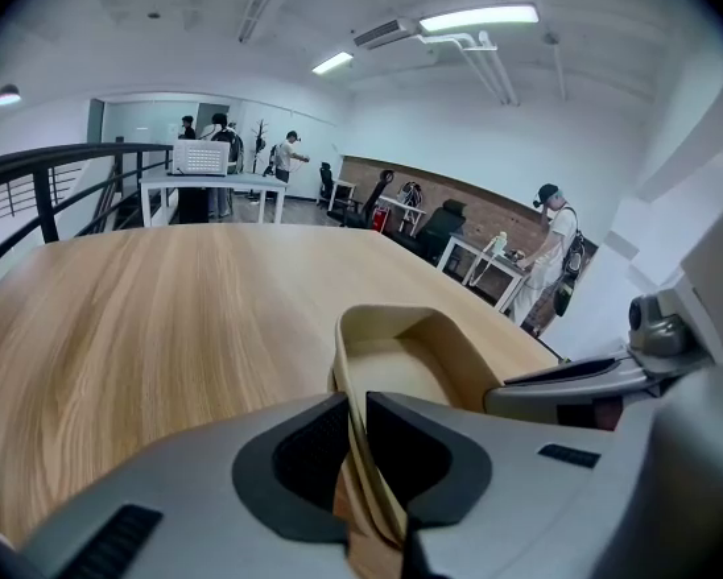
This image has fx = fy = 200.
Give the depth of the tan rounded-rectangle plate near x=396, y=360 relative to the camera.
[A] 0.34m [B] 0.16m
[B] 0.16m
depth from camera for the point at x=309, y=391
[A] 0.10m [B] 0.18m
[B] 0.18m
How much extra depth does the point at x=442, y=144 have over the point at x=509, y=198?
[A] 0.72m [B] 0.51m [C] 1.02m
[B] 0.51m
